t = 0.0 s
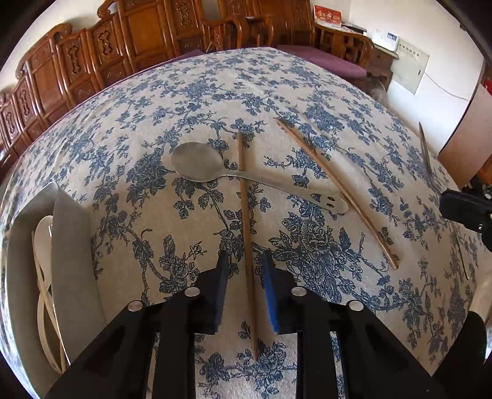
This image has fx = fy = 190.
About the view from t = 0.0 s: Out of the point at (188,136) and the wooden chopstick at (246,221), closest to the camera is the wooden chopstick at (246,221).
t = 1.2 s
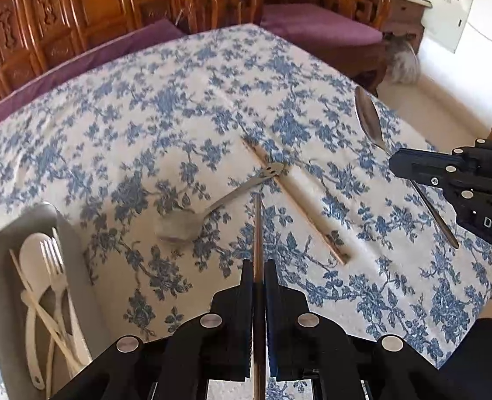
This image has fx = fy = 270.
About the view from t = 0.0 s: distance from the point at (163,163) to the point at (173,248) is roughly 4 inches
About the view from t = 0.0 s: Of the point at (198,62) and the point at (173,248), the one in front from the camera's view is the point at (173,248).
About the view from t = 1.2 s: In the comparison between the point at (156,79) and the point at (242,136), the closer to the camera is the point at (242,136).
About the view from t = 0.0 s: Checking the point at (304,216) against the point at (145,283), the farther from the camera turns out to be the point at (304,216).
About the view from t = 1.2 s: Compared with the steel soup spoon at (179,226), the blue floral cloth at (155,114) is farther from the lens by 5 inches.
